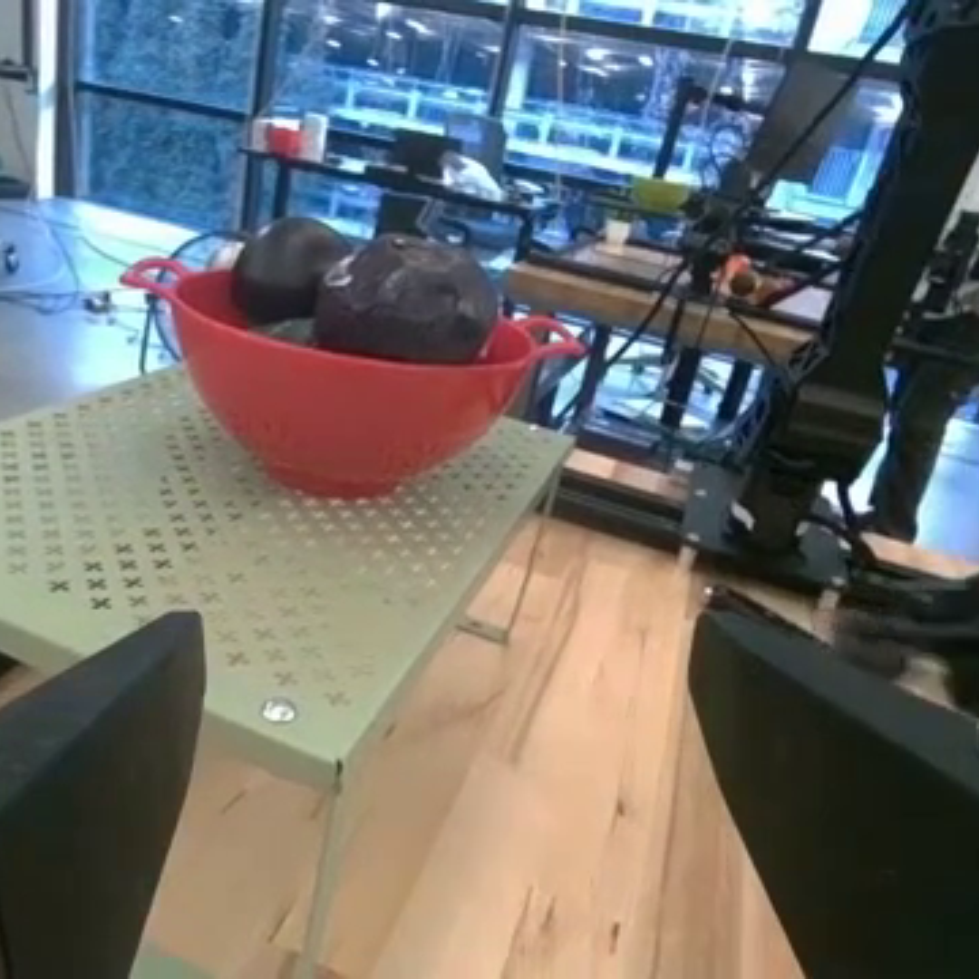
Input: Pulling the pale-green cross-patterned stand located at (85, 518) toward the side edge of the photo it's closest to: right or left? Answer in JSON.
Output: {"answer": "left"}
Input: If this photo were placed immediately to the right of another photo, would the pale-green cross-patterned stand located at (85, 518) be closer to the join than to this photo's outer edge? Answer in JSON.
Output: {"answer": "yes"}
